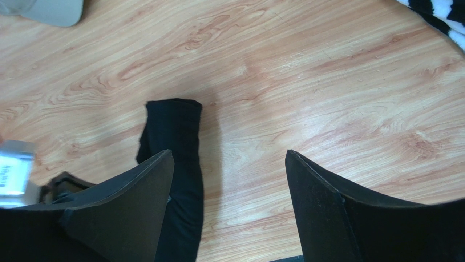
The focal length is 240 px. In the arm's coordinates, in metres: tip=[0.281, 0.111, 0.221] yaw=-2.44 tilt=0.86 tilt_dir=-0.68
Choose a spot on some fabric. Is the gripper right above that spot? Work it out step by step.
Fabric: pixel (441, 12)
Spot straight below the gripper: (260, 135)
Gap right in the image ≈ 0.205 m
Gap up in the image ≈ 0.141 m
Image right, in the arm's axes = (cos(yaw), sin(yaw)) = (cos(-2.44), sin(-2.44)) = (-0.764, -0.645)
Image up, in the arm's axes = (-sin(yaw), cos(yaw)) = (0.645, -0.764)
Move = gap right · image right + gap up · image up = 0.205 · (-0.764, -0.645) + 0.141 · (0.645, -0.764) = (-0.066, -0.240) m
Target = tip + move = (0.281, 0.111) + (-0.066, -0.240) = (0.215, -0.129) m
Length of the move = √((-0.066)² + (-0.240)²) = 0.249 m
Lined up (within 0.02 m)? 0.249 ≥ 0.02, so no
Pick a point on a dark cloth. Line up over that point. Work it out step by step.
Dark cloth: pixel (170, 133)
Spot straight below the gripper: (260, 135)
Gap right in the image ≈ -0.113 m
Gap up in the image ≈ 0.007 m
Image right, in the arm's axes = (cos(yaw), sin(yaw)) = (cos(-2.44), sin(-2.44)) = (-0.764, -0.645)
Image up, in the arm's axes = (-sin(yaw), cos(yaw)) = (0.645, -0.764)
Move = gap right · image right + gap up · image up = -0.113 · (-0.764, -0.645) + 0.007 · (0.645, -0.764) = (0.091, 0.068) m
Target = tip + move = (0.281, 0.111) + (0.091, 0.068) = (0.372, 0.179) m
Length of the move = √(0.091² + 0.068²) = 0.114 m
Lined up already (within 0.02 m)? 0.114 ≥ 0.02, so no
